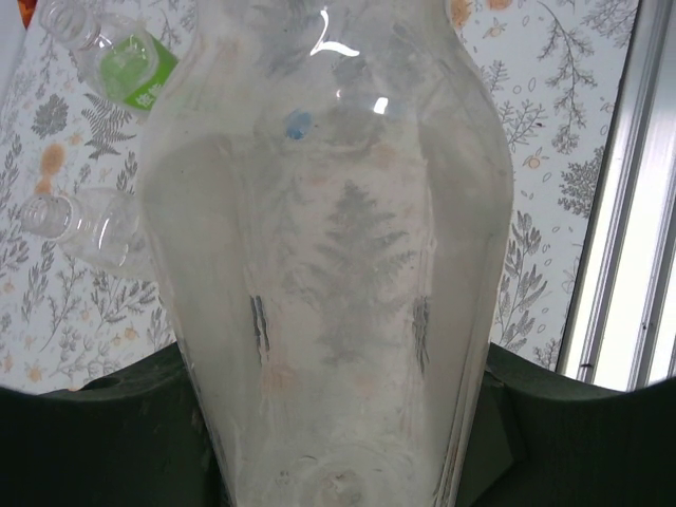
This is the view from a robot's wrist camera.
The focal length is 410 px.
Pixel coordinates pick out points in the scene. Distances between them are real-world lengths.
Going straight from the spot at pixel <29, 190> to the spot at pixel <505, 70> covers 55.0 cm.
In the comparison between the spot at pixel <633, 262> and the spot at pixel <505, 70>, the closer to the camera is the spot at pixel <633, 262>.
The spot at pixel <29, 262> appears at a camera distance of 48.8 cm.
